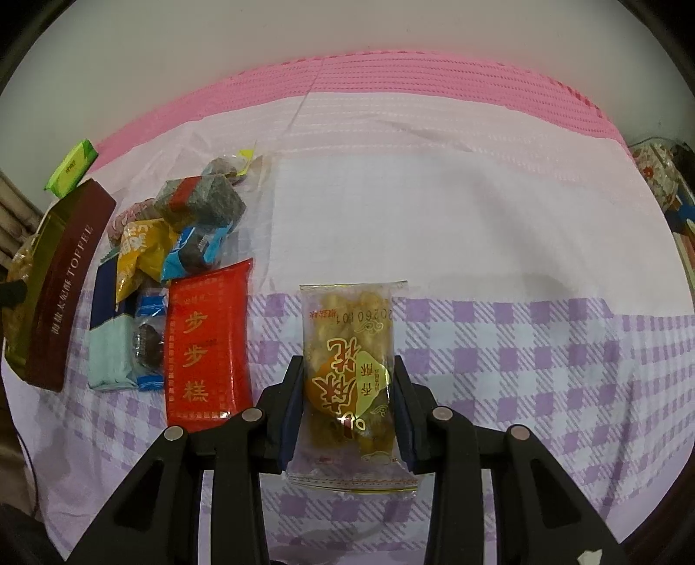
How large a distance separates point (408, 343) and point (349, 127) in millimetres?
190

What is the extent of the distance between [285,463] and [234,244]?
5.65 inches

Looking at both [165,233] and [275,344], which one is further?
[165,233]

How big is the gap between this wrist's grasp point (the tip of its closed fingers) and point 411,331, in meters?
0.038

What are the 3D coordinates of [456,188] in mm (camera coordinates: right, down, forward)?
(78, -76, 167)

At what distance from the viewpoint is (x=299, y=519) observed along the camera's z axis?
100 millimetres

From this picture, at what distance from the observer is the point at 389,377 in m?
0.102

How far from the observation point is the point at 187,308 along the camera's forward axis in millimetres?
139

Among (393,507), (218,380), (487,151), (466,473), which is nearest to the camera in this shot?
(466,473)

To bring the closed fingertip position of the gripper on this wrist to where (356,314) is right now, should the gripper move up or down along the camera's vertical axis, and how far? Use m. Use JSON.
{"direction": "up", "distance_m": 0.029}

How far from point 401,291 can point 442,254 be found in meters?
0.035

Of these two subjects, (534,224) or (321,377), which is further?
(534,224)

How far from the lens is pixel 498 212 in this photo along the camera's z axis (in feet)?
0.512

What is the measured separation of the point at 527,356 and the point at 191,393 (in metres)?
0.184

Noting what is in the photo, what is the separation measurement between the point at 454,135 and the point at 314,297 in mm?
194

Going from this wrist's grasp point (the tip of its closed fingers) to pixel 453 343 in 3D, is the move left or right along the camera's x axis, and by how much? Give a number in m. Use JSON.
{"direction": "right", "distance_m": 0.054}

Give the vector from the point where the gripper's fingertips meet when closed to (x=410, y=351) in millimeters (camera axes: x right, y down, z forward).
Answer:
(31, -9, 1)

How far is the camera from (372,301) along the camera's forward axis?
0.116 metres

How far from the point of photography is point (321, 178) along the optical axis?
0.596 feet

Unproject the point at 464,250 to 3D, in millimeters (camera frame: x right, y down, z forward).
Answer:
(71, -27, 148)

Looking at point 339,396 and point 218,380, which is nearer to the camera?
point 339,396

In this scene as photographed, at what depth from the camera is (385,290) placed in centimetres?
11.8

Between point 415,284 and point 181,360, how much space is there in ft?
0.453

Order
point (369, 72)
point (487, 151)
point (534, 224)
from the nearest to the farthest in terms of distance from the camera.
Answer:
1. point (534, 224)
2. point (487, 151)
3. point (369, 72)

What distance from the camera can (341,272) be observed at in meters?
0.151

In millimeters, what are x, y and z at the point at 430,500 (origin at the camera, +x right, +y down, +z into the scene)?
(42, 100, 98)

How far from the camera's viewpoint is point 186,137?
248mm
